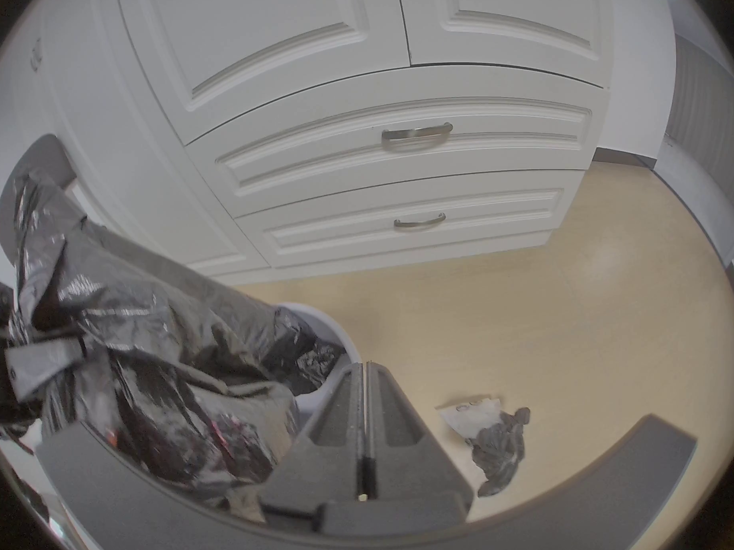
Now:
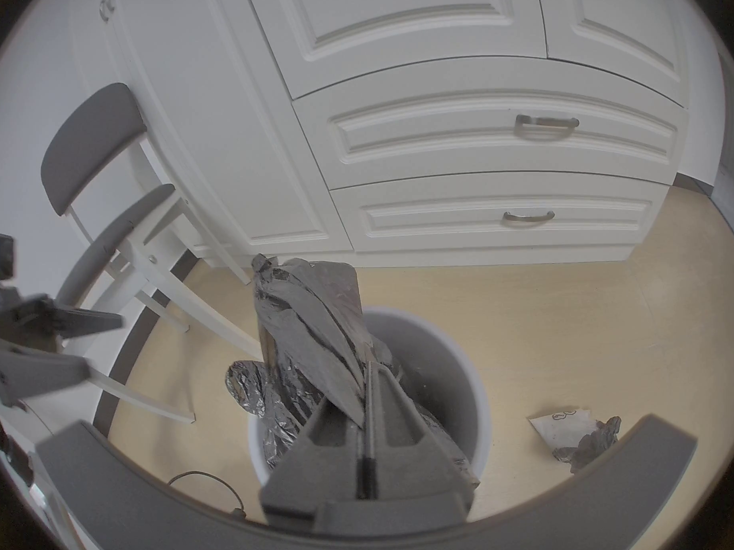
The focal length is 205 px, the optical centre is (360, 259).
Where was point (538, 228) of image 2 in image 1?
[434, 229]
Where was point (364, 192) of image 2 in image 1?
[262, 217]
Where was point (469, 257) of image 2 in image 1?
[376, 261]
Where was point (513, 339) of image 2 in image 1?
[419, 335]
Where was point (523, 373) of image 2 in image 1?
[430, 366]
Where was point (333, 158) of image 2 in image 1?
[228, 192]
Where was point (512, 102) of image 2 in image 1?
[377, 119]
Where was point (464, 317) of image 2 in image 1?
[373, 318]
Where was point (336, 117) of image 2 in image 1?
[222, 157]
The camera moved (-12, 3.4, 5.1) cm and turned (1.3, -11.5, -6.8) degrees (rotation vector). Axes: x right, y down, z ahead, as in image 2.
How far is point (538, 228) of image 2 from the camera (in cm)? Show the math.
Same point in image 1: (434, 229)
Lens distortion: too large to triangulate
Depth by eye ≈ 35.0 cm
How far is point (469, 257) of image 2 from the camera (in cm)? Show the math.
Same point in image 1: (376, 261)
Lens distortion: too large to triangulate
Depth by eye ≈ 47.1 cm
